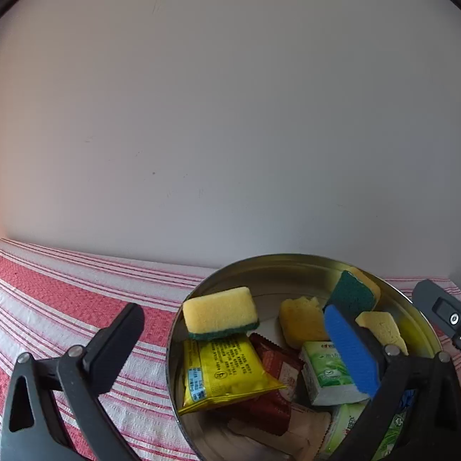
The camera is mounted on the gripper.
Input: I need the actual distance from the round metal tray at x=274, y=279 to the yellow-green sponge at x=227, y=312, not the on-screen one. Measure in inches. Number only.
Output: 4.2
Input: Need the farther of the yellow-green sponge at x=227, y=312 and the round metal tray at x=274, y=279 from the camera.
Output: round metal tray
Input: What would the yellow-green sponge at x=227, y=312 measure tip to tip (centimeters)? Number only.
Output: 4.1
